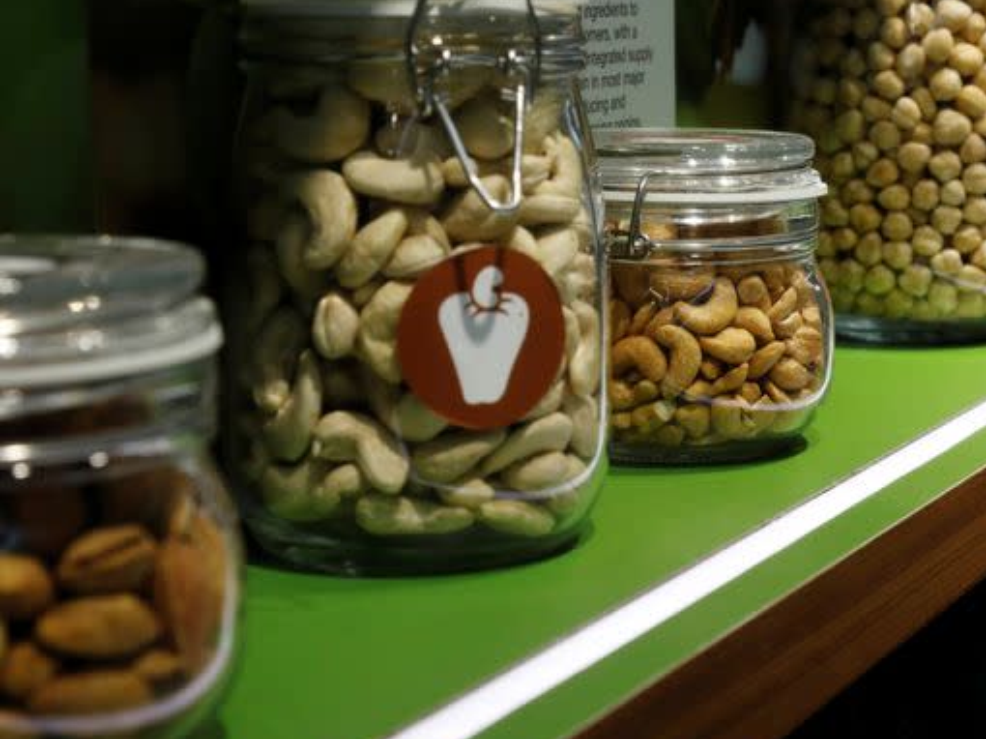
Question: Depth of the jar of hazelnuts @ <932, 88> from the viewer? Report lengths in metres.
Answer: 1.19

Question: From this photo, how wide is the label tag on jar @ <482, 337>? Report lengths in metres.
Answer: 0.05

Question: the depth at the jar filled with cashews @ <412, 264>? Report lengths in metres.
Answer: 0.87

